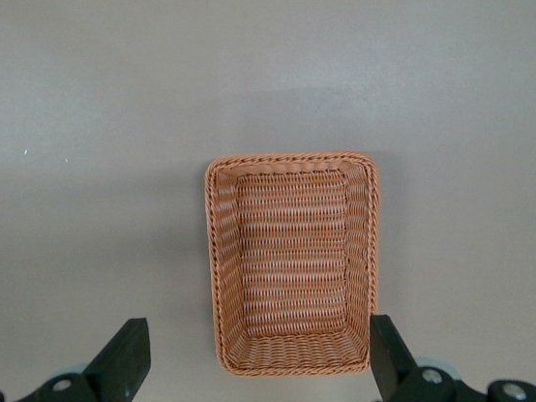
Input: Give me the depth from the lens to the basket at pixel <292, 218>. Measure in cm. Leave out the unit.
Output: 59
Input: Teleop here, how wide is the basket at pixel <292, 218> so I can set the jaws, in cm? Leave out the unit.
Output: 24
